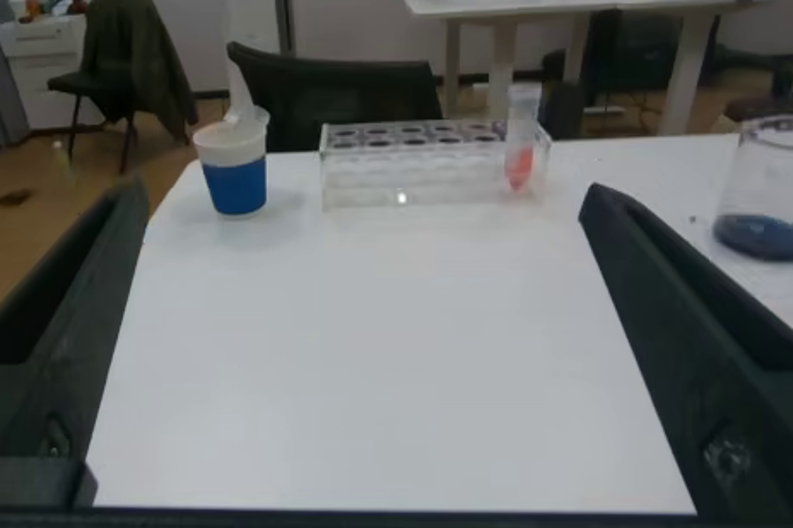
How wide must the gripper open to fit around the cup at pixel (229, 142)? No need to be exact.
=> approximately 7 cm
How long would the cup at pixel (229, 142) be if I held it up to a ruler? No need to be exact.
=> approximately 11 cm
